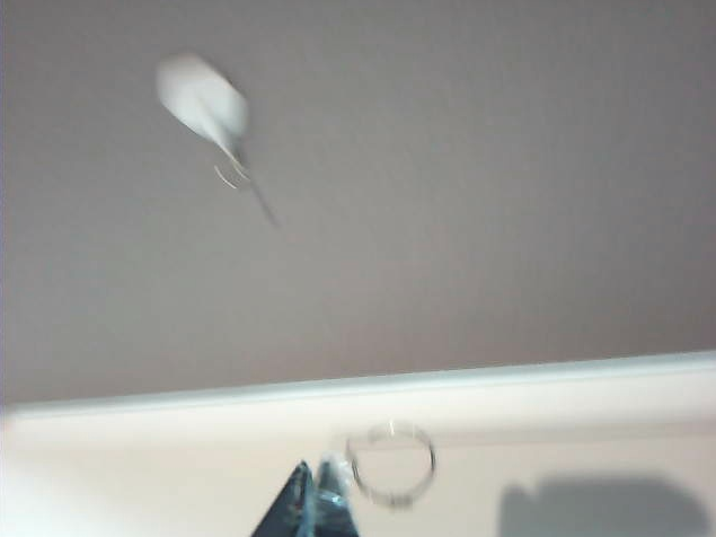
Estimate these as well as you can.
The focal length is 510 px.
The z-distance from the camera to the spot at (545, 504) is 0.303 m.
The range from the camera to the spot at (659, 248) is 0.259 m.
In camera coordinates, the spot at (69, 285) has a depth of 0.316 m.
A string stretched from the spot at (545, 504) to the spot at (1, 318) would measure 0.365 m.
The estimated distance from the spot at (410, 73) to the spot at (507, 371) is 0.218 m.
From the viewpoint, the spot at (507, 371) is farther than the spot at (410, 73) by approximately 0.138 m.
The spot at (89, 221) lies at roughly 0.277 m from the camera.
